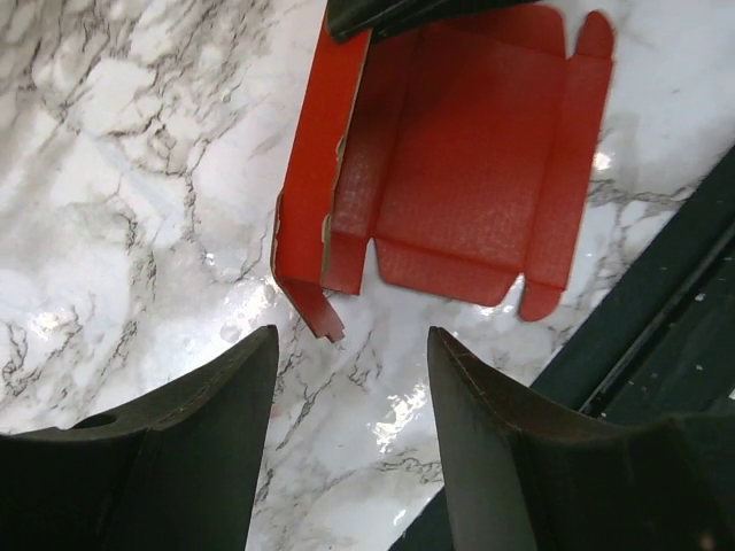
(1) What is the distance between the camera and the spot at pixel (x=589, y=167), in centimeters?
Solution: about 23.3 cm
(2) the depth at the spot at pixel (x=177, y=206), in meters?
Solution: about 0.226 m
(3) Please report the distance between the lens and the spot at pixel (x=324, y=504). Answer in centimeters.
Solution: about 22.5 cm
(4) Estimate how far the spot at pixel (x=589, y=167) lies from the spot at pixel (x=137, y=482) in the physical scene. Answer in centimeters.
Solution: about 24.2 cm
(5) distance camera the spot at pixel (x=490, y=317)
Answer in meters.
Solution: about 0.231 m
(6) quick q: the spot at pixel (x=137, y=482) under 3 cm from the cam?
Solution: no
